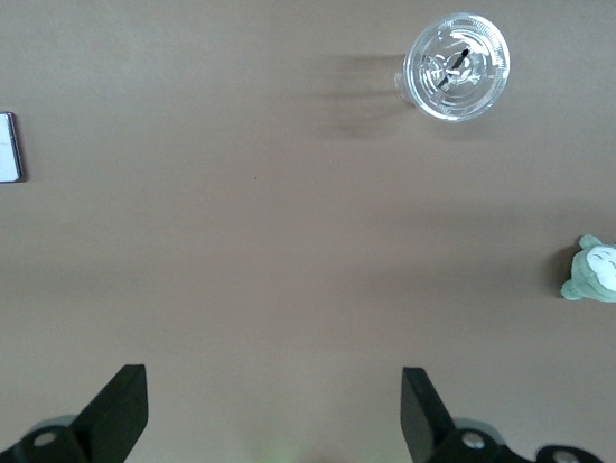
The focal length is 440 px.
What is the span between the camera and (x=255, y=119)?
551mm

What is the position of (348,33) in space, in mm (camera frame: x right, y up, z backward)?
(50, 244, -525)

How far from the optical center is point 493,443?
10.6 centimetres

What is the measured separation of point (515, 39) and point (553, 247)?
0.941 feet

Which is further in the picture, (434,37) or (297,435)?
(297,435)

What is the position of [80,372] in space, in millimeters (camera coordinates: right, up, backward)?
(-340, -210, -646)

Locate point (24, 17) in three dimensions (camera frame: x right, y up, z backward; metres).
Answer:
(-0.342, 0.258, -0.511)

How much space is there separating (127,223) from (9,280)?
7.53 inches

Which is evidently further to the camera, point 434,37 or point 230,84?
point 230,84

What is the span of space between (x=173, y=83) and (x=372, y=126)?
258 mm

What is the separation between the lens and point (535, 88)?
549 millimetres

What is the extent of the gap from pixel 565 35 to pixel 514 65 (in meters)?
0.07

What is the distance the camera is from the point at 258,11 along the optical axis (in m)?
0.52

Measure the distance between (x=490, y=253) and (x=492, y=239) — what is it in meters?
0.02

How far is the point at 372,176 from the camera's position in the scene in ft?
1.89

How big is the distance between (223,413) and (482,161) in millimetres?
528

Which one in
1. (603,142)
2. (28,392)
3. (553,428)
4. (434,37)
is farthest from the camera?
(553,428)

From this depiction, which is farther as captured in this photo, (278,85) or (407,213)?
(407,213)

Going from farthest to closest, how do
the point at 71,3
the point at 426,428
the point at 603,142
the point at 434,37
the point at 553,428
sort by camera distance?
the point at 553,428 → the point at 603,142 → the point at 71,3 → the point at 434,37 → the point at 426,428

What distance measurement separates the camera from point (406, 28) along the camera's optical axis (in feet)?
1.72

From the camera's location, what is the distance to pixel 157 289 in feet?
2.01

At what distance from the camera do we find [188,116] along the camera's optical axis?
547 millimetres

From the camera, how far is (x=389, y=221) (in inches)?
23.36
